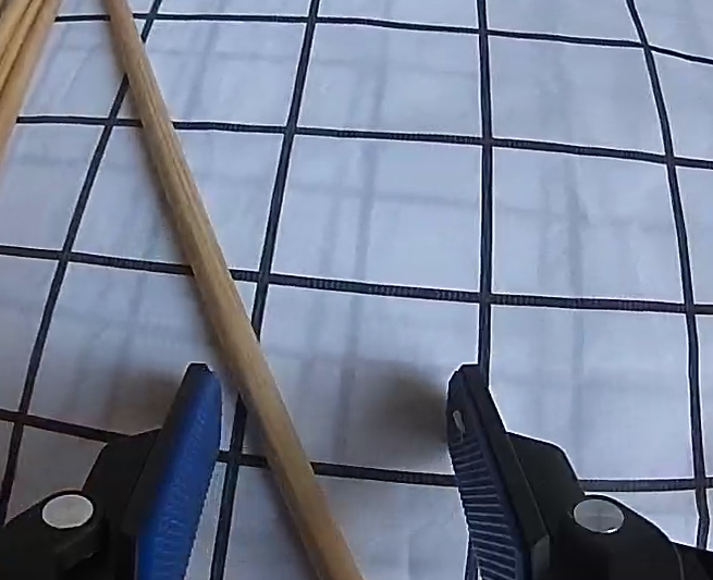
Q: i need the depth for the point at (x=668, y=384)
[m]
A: approximately 0.129 meters
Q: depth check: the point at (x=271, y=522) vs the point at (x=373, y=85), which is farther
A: the point at (x=373, y=85)
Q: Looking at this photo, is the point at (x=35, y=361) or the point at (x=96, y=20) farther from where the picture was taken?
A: the point at (x=96, y=20)
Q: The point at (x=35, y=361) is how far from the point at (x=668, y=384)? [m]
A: approximately 0.134 meters
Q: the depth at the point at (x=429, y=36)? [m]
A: approximately 0.169 meters
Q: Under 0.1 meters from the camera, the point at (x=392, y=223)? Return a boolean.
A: false
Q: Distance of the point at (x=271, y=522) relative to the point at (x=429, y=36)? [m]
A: approximately 0.127 meters
